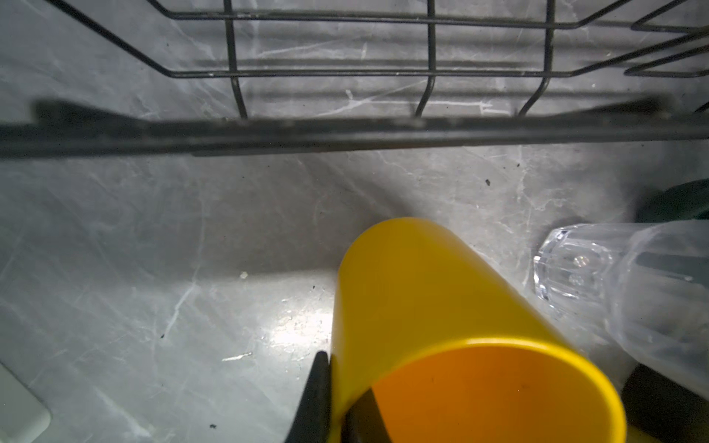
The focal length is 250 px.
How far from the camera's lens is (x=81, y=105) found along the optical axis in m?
0.138

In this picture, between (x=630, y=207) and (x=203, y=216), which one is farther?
(x=630, y=207)

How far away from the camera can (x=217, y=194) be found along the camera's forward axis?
15.2 cm

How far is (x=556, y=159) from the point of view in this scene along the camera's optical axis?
0.180 m

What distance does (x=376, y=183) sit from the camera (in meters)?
0.164

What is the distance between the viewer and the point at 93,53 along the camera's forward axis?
0.136 metres

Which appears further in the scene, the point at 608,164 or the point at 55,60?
the point at 608,164

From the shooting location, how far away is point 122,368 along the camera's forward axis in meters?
0.154

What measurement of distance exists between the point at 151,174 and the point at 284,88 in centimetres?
9.2

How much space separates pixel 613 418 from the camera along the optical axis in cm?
6.2

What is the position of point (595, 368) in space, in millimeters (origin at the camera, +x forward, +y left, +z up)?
(60, -62, -33)

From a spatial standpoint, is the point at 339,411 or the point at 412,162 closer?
the point at 339,411

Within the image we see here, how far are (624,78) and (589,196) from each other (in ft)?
0.268

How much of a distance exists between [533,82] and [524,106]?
2.2 centimetres

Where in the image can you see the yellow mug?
[441, 298]

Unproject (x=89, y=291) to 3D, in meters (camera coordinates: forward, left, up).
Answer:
(0.148, 0.150, -0.037)

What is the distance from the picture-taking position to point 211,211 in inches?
6.00

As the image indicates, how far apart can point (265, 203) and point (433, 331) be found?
0.406ft
